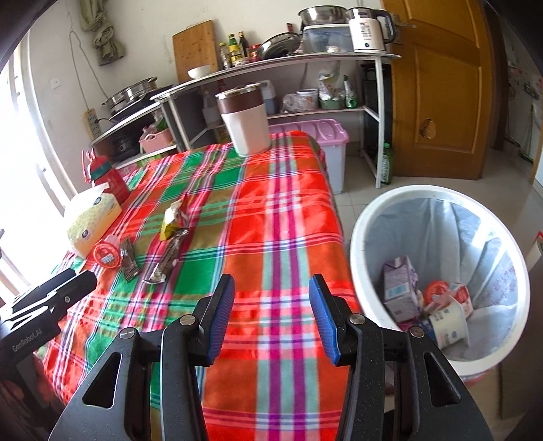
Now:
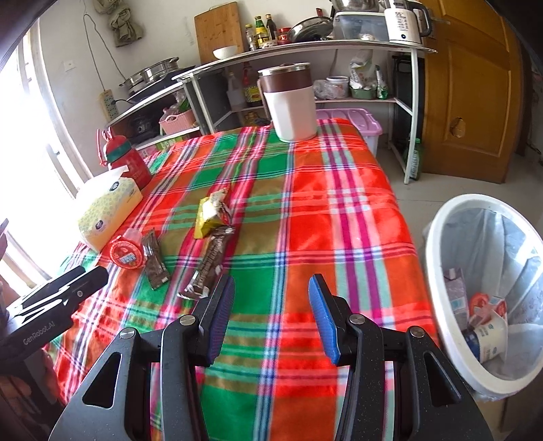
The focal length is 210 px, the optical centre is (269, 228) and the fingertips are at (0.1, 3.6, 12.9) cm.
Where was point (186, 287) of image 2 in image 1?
[150, 277]
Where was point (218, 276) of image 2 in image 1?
[174, 267]
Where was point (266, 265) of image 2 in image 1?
[210, 256]
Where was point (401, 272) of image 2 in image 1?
[321, 256]
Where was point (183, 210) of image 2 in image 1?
[153, 219]
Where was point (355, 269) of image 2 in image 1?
[280, 256]
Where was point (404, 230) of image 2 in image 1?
[330, 222]
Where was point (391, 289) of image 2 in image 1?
[311, 271]
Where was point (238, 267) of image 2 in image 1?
[189, 259]
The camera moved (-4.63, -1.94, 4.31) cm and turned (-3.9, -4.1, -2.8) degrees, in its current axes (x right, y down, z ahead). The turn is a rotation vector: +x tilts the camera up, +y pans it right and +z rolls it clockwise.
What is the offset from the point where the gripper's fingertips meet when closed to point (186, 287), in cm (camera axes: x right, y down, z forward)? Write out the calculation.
Match in image 1: (150, 277)
Lens distortion: noticeable, but triangulation still works here
Without the rotation = (150, 277) rotated by (3.9, 4.1, 2.8) degrees = (169, 255)
Disparity in y = 255 − 287 = -32 px
Pixels from centre = 255 − 228 = 27 px
Depth = (focal length × move down − pixels from centre × move ahead) / disparity = (210 × (-1.94) − 27 × 4.31) / (-32) = (-407.4 − 116.37) / (-32) = -523.77 / (-32) = 16.4 cm
Right of the camera ≈ -7.1 cm
Down from the camera ≈ 5.0 cm
Offset = (right, down, depth) − fingertips = (-7.1, 5.0, 16.4) − (0.1, 3.6, 12.9) = (-7.2, 1.4, 3.5) cm
Between the fingers? no
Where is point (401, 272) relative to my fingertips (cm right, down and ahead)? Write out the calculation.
Match in image 1: (321, 256)
Lens distortion: too large to triangulate
Estimated depth ≈ 14.3 cm
Right of the camera ≈ 10.7 cm
Down from the camera ≈ 3.5 cm
Offset = (right, down, depth) − fingertips = (10.7, 3.5, 14.3) − (0.1, 3.6, 12.9) = (10.6, -0.1, 1.4) cm
Between the fingers? no
